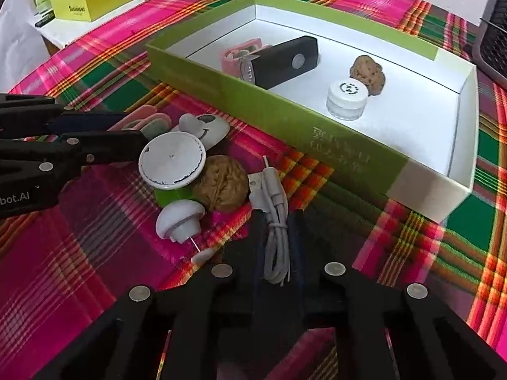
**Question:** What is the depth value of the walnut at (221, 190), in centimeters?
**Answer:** 13 cm

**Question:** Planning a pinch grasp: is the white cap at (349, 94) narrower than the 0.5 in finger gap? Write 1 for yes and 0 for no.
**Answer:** 0

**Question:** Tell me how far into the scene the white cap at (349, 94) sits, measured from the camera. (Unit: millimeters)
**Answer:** 168 mm

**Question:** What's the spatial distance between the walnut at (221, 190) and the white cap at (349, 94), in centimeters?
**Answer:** 10 cm

